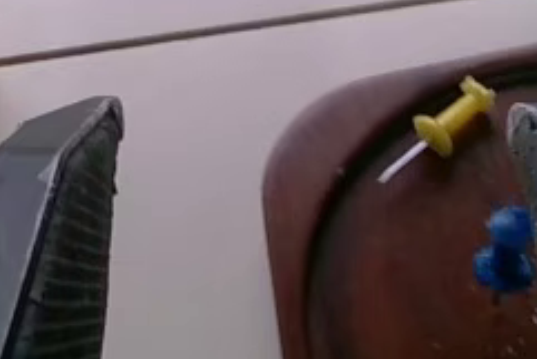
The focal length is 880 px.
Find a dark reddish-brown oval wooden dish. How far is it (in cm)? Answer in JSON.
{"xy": [393, 333], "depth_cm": 17.0}
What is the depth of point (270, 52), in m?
0.213
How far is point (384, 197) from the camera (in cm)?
18.5
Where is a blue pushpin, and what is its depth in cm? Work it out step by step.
Location: (502, 266)
Endpoints: (501, 208), (505, 293)
Size in the image = sqrt((505 - 501)^2 + (293 - 208)^2) = 85 px
True size: about 1.6 cm
Depth = focal length * true size / size in the image = 880 * 1.6 / 85 = 16.6 cm
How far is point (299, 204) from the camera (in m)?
0.188
